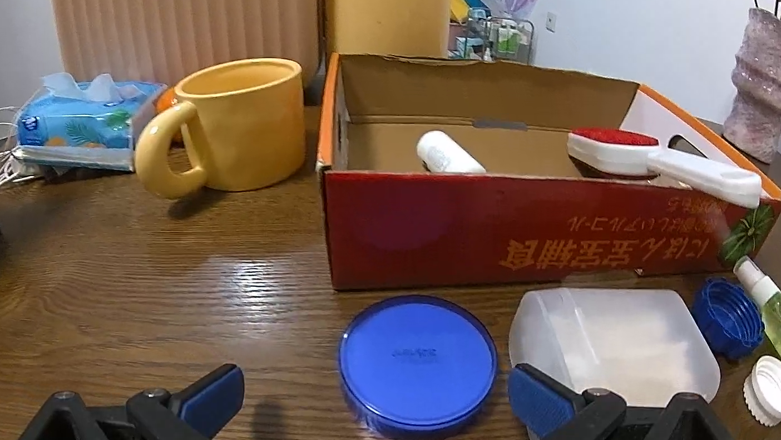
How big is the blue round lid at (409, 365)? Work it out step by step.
Physical span ≈ 6.6 cm
Edge pixels: (338, 365), (497, 365)
Apparent span = 497 − 338 = 159 px
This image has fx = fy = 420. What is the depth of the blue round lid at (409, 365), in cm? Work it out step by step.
Depth = focal length × physical span / apparent span = 420 × 6.6 / 159 = 17.4 cm
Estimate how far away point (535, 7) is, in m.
1.616
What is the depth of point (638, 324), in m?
0.147
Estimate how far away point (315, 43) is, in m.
0.381
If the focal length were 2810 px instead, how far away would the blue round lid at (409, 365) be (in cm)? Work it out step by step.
Depth = focal length × physical span / apparent span = 2810 × 6.6 / 159 = 116.6 cm
